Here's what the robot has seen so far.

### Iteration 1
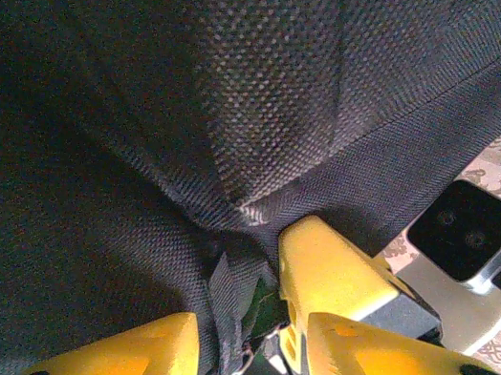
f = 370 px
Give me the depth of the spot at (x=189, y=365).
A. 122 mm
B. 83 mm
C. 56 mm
B
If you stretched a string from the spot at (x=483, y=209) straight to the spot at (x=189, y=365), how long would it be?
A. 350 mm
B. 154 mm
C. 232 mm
B
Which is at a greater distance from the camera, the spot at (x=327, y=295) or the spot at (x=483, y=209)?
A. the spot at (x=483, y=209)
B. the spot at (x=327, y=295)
A
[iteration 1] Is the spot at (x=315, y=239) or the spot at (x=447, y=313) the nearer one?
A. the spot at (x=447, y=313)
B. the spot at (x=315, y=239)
B

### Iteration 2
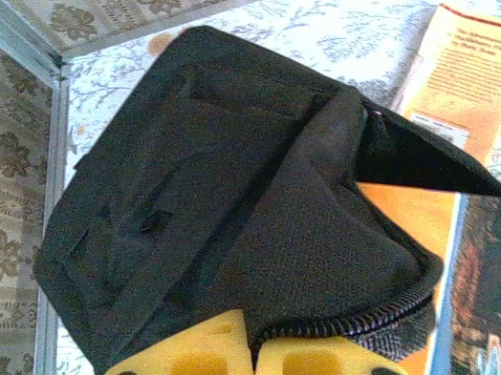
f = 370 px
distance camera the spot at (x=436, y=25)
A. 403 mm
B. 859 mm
A
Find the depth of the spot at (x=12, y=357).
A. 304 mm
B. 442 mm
B

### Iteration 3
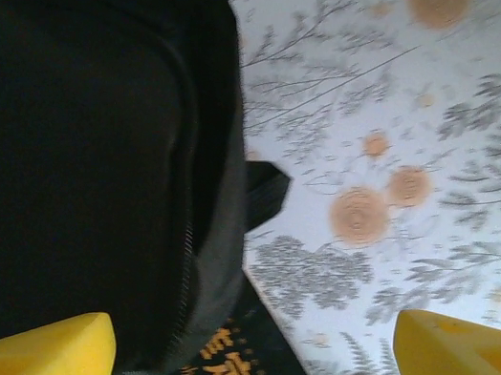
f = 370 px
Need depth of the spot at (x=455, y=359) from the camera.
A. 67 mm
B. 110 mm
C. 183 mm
A
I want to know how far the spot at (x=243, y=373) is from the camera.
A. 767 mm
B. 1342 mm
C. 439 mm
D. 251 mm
D
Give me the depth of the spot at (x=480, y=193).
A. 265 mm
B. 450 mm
A
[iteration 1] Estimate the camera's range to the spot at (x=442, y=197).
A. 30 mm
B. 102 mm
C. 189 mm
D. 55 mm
C
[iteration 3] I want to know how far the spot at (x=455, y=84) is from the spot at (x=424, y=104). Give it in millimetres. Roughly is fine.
27 mm
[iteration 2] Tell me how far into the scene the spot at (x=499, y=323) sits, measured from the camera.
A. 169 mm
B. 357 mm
A
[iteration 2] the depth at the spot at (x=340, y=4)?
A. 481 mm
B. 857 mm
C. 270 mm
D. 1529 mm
A
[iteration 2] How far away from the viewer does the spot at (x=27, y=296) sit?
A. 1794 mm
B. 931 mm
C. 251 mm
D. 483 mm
D
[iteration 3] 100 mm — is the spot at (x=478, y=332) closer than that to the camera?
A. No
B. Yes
B
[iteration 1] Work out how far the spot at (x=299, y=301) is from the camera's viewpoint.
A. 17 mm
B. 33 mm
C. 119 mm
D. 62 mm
C
